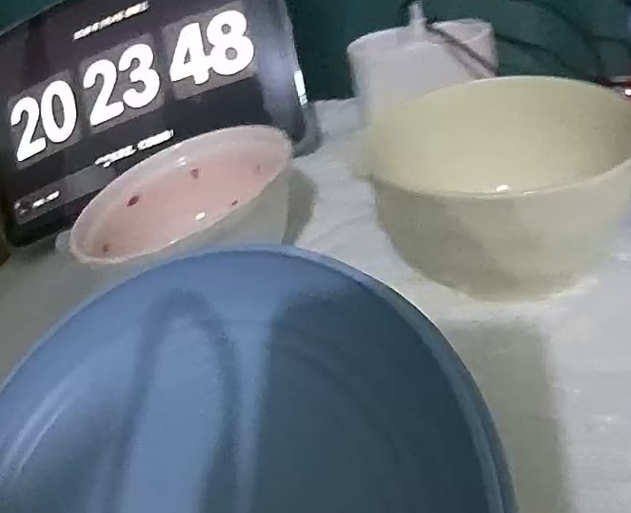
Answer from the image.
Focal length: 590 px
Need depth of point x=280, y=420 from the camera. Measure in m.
0.162

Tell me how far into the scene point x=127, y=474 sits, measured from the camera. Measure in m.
0.175

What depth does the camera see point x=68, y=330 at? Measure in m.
0.197

